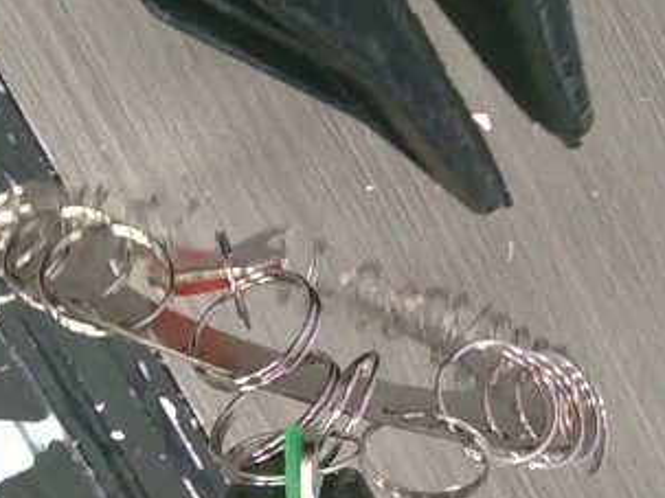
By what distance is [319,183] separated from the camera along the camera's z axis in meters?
0.466

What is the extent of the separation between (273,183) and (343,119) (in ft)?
0.149

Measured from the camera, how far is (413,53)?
149mm

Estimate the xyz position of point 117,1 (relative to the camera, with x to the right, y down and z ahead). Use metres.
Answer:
(-0.099, -0.113, 0.453)

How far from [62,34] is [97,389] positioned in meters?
0.168

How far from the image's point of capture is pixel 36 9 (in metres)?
0.450

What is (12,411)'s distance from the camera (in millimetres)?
457

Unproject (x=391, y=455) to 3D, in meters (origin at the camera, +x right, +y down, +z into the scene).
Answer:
(0.031, 0.108, 0.489)

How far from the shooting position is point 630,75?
1.563 ft

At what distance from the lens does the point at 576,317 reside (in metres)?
0.481

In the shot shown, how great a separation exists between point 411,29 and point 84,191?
336mm

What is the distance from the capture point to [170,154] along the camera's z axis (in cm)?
45.9

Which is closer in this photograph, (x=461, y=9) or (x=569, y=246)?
(x=461, y=9)

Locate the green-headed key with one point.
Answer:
[295, 474]

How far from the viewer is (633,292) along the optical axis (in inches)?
19.03

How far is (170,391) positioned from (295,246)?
0.094 m
